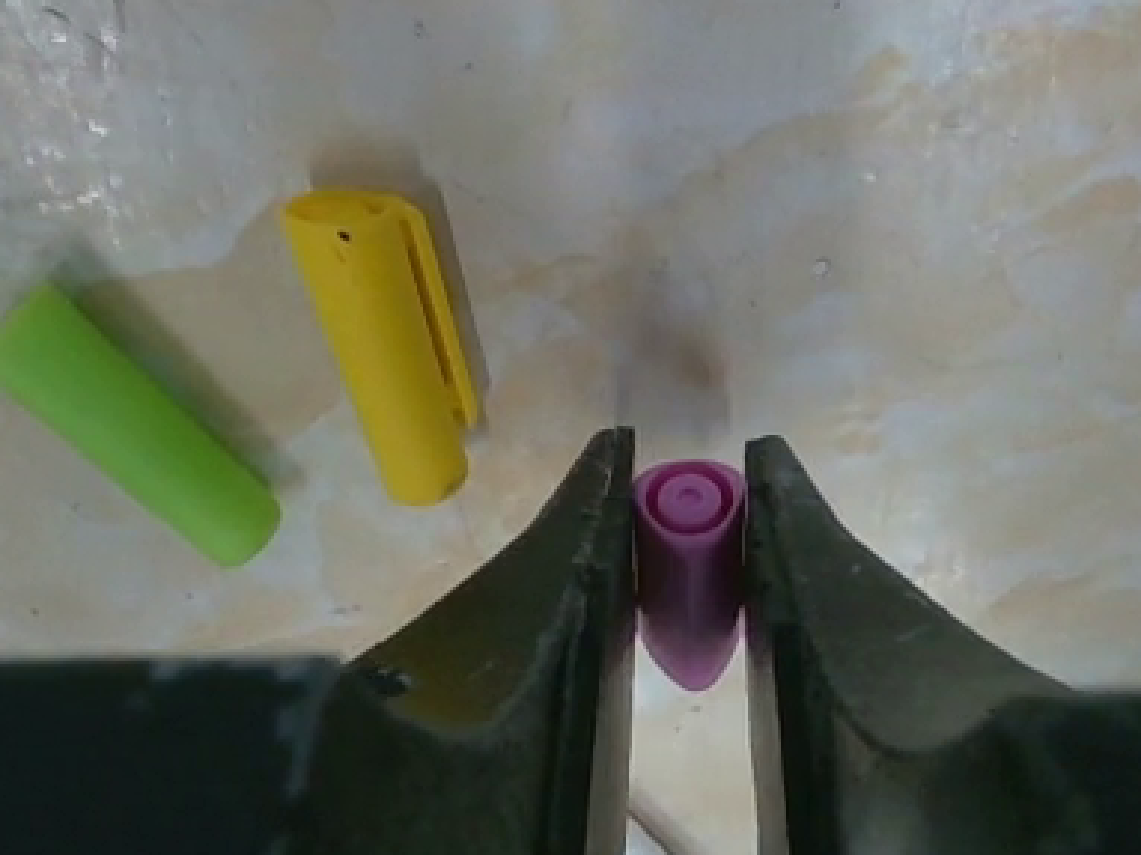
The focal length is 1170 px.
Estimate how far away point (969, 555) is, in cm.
17.9
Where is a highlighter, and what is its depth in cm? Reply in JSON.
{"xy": [49, 358], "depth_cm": 12.8}
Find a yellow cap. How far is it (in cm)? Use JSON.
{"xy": [364, 254], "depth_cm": 12.6}
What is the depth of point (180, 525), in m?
0.144
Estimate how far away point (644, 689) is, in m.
0.183
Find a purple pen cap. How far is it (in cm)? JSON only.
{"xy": [689, 501], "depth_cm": 12.7}
